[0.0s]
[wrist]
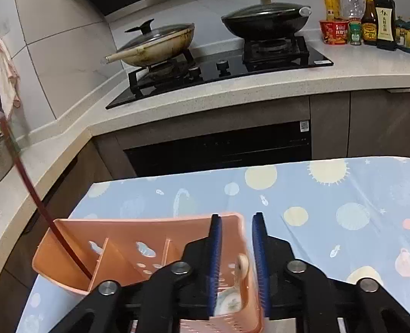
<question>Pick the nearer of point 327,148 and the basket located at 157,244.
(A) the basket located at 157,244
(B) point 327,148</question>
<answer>A</answer>
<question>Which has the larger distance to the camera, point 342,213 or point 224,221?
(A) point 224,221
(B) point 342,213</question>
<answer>B</answer>
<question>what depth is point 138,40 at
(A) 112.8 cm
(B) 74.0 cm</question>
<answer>B</answer>
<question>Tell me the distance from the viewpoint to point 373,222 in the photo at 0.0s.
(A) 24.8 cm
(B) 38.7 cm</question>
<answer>A</answer>
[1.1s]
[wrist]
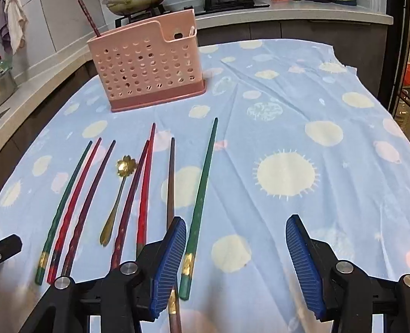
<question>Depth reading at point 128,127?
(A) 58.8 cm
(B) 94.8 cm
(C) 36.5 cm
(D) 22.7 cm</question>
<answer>C</answer>
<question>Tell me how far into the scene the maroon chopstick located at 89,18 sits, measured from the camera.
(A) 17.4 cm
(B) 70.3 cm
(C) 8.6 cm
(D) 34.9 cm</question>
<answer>D</answer>
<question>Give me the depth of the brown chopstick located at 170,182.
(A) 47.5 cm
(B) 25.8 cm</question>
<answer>B</answer>
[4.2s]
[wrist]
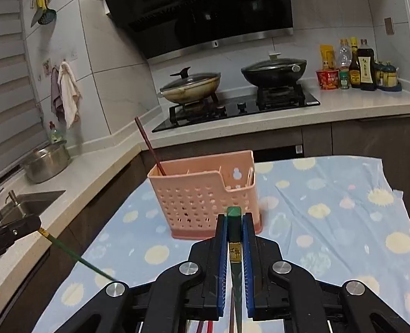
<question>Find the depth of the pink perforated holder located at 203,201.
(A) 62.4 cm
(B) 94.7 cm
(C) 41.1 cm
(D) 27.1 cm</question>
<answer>C</answer>
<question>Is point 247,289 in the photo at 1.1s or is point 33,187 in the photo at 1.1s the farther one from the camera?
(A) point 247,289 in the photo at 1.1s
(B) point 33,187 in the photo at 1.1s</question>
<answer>B</answer>
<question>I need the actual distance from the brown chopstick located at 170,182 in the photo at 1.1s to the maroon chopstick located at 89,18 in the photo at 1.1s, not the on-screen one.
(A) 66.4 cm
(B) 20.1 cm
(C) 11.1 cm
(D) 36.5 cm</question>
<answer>D</answer>
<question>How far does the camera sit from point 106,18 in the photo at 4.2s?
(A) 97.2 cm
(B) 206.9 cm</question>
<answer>A</answer>
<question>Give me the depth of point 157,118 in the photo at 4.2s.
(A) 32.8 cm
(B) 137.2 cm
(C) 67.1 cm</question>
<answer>B</answer>
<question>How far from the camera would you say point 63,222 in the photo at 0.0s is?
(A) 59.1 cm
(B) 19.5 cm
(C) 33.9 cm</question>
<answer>B</answer>
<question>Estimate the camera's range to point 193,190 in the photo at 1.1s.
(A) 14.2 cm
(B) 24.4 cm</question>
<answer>B</answer>
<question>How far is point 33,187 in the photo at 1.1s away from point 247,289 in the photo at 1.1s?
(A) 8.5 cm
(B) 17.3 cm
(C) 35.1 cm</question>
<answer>C</answer>
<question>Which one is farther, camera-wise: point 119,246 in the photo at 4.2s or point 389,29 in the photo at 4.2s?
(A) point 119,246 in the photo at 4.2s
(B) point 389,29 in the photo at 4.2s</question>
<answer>B</answer>
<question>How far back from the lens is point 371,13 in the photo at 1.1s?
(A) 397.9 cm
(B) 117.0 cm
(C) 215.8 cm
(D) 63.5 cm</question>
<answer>D</answer>
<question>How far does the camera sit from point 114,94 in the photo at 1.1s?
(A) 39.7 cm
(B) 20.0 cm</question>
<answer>A</answer>
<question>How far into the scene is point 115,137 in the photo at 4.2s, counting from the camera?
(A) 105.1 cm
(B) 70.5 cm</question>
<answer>A</answer>
